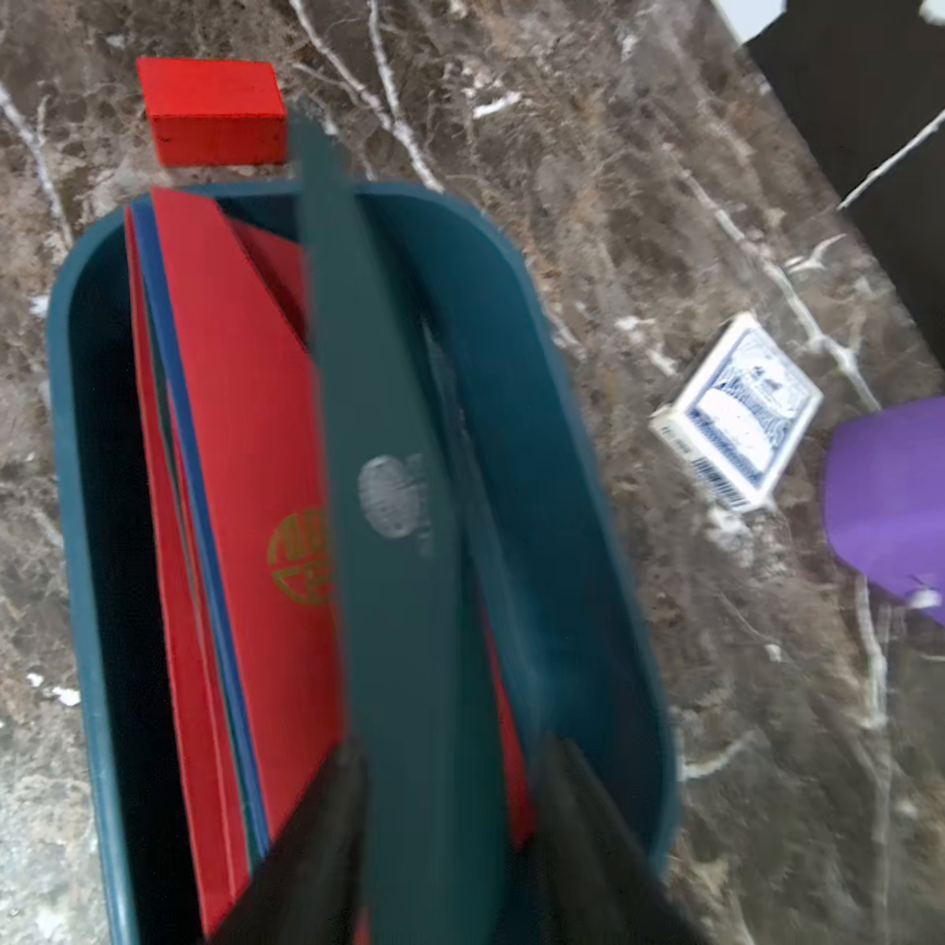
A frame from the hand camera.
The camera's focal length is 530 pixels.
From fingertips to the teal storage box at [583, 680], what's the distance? about 13.3 centimeters
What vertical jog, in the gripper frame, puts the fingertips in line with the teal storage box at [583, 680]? down 8.2 centimeters
